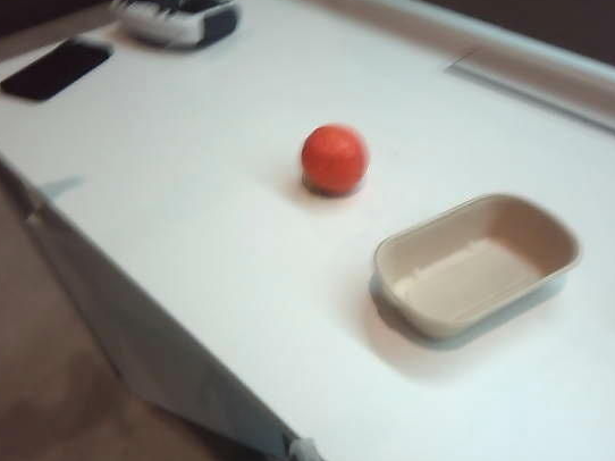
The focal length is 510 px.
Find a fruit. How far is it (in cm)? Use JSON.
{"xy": [335, 158], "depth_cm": 54.0}
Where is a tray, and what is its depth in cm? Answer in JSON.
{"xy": [478, 262], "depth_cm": 51.3}
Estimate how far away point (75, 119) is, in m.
0.694
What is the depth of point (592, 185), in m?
0.597
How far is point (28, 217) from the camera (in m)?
0.729
